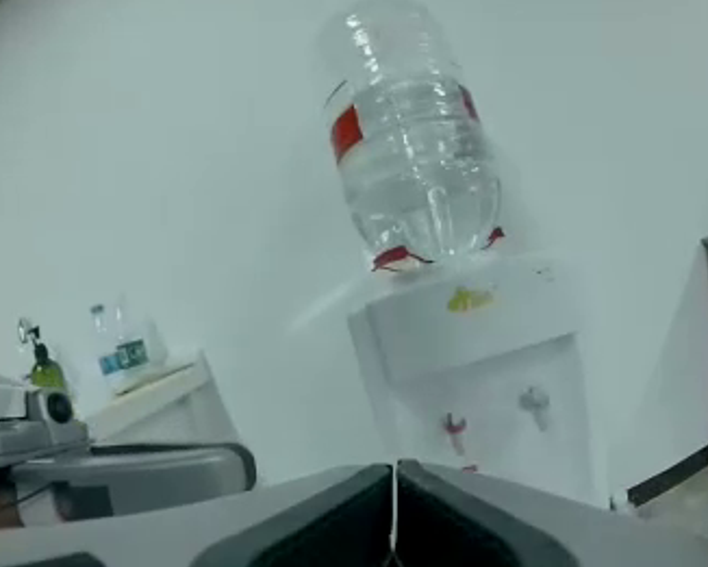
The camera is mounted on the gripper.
**Question:** Is the separation between pixel (531, 374) and the camera under 20 in?
**Answer:** yes

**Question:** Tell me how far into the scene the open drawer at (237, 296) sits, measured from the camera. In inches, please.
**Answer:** I can't tell, because I don't see any open drawer.

